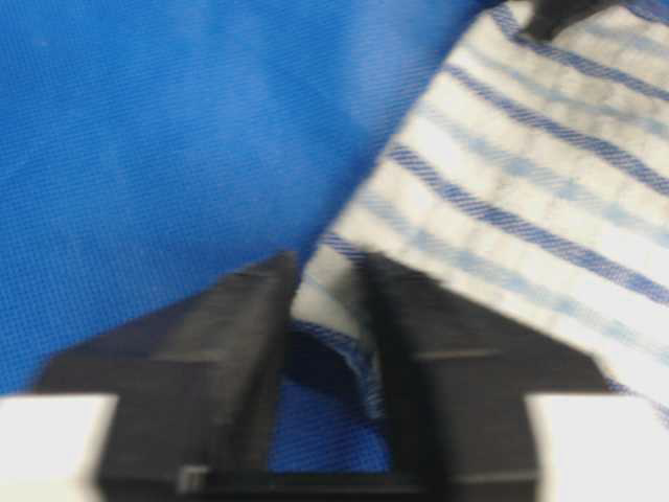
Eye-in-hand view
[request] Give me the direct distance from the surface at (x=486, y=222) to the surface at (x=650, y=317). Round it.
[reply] Roughly 4 centimetres.
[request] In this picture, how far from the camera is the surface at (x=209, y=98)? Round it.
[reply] The surface at (x=209, y=98) sits about 17 centimetres away.
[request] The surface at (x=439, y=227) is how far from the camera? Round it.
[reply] The camera is 16 centimetres from the surface at (x=439, y=227).
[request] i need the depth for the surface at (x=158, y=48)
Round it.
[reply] I'd estimate 17 centimetres.
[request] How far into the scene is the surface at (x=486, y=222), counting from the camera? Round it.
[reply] Roughly 16 centimetres.
